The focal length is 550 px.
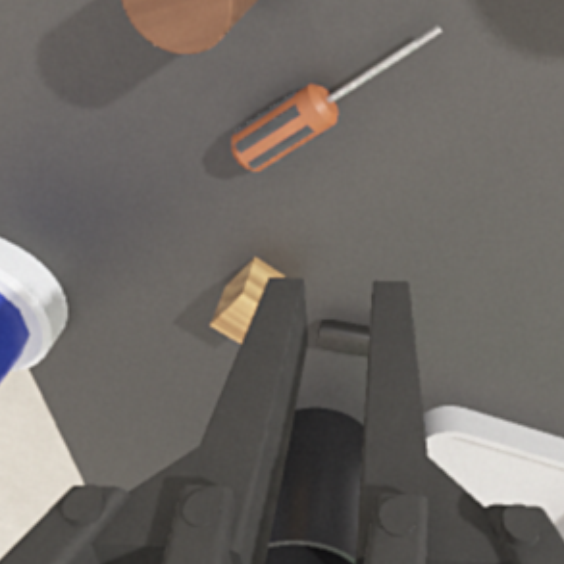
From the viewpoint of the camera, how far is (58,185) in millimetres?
287

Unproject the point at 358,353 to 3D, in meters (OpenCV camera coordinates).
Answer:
(0.044, 0.038, 0.313)

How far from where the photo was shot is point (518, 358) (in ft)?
1.030

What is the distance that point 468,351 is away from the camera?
31.6 centimetres

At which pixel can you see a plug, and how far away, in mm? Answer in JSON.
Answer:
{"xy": [343, 337], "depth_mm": 308}

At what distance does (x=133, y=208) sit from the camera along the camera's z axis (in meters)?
0.288

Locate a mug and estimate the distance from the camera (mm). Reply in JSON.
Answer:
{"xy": [316, 511], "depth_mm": 321}

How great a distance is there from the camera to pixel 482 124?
8.84 inches

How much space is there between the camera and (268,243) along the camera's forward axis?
28.9cm

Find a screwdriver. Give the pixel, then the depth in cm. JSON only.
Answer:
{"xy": [299, 118], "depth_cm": 21.8}

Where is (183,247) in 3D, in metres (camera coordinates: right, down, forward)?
(-0.049, -0.019, 0.299)

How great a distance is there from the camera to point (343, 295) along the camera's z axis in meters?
0.304

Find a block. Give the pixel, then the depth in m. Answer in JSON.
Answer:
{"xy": [241, 299], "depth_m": 0.277}

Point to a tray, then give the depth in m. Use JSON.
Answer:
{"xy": [526, 476], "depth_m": 0.379}

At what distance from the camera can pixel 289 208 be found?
0.893 feet
